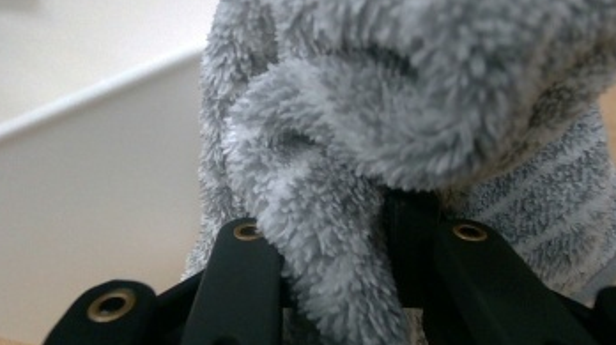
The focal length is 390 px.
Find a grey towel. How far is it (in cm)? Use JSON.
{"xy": [420, 76], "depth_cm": 6.7}
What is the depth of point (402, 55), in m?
0.068
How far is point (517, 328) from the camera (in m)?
0.051
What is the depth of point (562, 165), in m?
0.098
